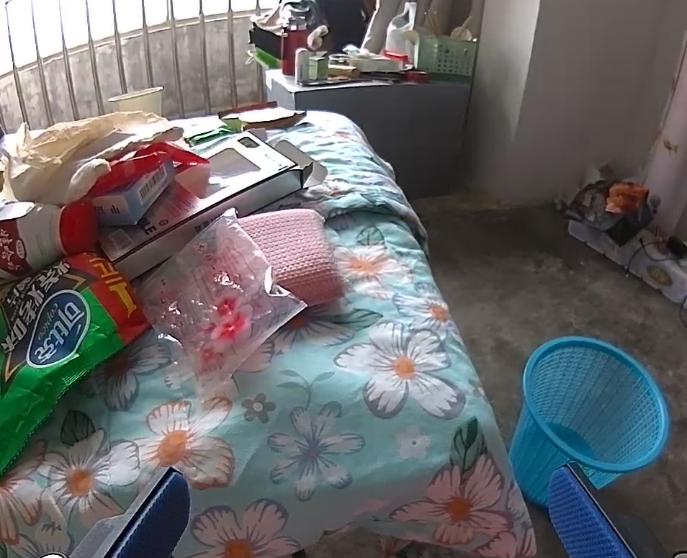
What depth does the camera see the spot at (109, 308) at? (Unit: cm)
Approx. 24.2 centimeters.
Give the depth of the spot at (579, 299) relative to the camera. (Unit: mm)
Approx. 1029 millimeters.
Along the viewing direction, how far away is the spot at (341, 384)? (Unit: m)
Approx. 0.225 meters.
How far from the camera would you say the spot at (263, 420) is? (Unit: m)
Approx. 0.209 meters.
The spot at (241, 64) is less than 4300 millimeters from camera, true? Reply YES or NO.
YES.
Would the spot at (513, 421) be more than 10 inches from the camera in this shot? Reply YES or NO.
YES.
